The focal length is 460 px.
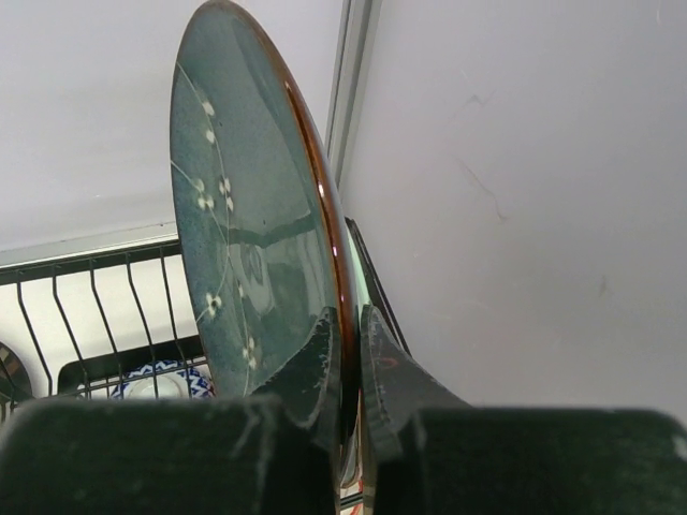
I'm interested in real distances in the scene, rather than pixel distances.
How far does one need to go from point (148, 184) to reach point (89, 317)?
0.576ft

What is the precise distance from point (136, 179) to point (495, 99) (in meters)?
0.44

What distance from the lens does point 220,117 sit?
197 millimetres

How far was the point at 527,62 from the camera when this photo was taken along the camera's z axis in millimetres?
291

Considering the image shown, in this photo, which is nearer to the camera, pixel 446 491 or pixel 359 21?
pixel 446 491

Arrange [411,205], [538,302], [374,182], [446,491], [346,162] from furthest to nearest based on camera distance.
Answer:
[346,162] > [374,182] > [411,205] > [538,302] > [446,491]

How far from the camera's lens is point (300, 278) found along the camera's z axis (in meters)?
0.17

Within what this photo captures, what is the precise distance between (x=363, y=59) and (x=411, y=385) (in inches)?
19.34

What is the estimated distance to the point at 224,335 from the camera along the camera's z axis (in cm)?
25.1

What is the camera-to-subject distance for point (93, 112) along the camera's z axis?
0.48 m

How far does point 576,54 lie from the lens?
25.5cm

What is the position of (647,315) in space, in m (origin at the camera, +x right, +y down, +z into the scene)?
(0.163, 0.031, 0.243)

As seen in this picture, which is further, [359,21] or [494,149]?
[359,21]

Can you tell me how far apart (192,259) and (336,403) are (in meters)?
0.21

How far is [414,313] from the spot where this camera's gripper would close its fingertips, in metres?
0.37

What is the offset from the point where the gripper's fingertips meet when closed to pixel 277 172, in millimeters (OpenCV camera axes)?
(-26, -49, 21)

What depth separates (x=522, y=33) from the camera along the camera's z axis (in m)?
0.29

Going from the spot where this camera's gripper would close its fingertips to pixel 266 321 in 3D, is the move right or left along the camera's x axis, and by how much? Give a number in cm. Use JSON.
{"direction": "left", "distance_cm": 3.6}

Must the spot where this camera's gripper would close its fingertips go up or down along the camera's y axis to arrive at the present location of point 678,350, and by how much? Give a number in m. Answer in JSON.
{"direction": "down", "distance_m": 0.030}

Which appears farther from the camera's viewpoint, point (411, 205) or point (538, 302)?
point (411, 205)

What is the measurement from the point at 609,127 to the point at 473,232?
0.15 meters

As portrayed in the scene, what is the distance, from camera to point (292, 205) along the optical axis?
167 millimetres

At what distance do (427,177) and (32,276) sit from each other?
1.064 feet

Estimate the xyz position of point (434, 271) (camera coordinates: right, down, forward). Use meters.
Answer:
(0.088, 0.014, 0.454)

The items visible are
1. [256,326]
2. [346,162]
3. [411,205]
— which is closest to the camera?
[256,326]

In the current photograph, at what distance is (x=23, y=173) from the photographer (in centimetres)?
51.2

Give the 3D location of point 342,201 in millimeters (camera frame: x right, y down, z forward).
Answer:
(-2, -82, 664)
